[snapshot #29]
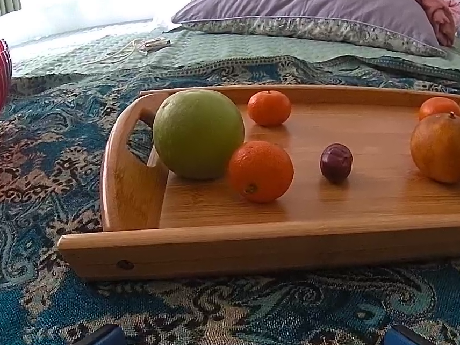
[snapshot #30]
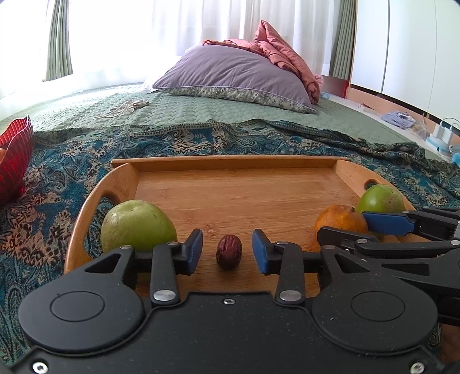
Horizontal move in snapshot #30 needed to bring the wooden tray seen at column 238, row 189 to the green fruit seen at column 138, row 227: left.
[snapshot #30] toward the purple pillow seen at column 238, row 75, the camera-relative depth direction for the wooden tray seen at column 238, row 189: farther
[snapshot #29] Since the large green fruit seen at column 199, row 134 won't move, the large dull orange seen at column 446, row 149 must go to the left in the image to meet it.
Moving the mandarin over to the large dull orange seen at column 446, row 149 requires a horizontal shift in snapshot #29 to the right.
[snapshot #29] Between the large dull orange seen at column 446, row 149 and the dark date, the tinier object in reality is the dark date.
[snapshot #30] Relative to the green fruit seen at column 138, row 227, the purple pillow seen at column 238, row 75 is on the right in the image.
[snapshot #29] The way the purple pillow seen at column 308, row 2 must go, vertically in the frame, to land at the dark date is down.
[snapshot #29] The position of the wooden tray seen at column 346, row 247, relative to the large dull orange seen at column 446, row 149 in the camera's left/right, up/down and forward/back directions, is 3 in to the left, 2 in down and 2 in back.
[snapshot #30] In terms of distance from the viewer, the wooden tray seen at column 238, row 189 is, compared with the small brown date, farther.
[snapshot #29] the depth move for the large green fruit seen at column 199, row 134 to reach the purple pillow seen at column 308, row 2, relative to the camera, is farther
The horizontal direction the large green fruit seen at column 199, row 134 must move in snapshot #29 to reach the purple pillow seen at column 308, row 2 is right.
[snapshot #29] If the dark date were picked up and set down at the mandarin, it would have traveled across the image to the left.
